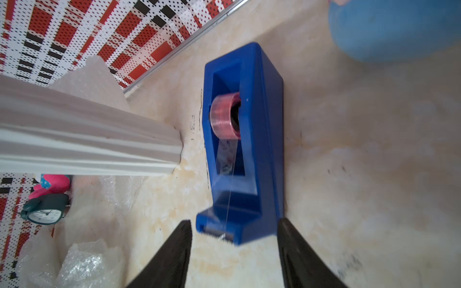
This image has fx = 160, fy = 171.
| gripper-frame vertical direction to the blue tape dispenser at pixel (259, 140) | up |
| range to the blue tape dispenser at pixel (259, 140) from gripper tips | 6.3 cm |
